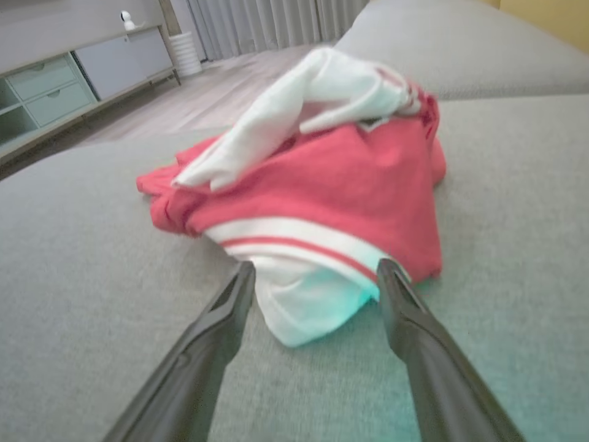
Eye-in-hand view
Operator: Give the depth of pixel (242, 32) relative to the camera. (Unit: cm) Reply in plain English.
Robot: Roughly 358 cm.
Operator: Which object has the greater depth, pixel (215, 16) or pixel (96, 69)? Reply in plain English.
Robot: I'd go with pixel (215, 16).
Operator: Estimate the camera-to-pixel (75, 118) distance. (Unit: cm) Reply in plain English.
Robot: Around 218 cm.
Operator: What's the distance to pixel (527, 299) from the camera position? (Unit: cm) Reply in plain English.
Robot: It's 13 cm away.
